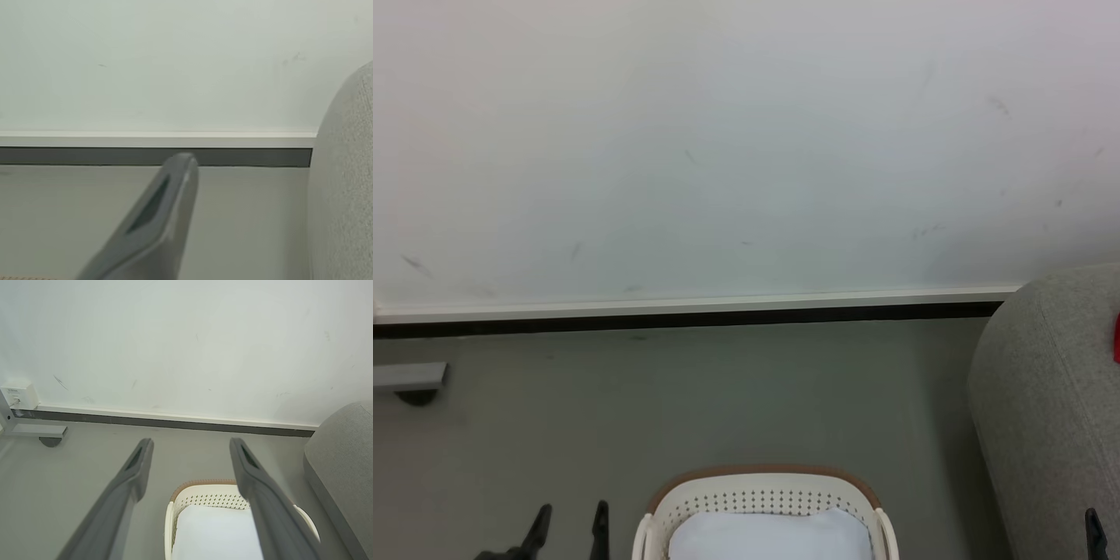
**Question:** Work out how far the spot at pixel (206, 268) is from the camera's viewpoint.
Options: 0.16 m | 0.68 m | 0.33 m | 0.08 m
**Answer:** 0.68 m

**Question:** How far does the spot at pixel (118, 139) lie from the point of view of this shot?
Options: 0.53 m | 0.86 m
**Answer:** 0.86 m

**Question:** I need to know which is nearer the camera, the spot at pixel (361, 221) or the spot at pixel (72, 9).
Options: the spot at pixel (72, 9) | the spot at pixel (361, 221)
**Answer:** the spot at pixel (361, 221)

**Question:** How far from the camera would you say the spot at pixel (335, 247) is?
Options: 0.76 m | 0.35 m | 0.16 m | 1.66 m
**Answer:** 0.35 m

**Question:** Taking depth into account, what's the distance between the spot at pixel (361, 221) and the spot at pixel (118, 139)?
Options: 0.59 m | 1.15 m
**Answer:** 0.59 m

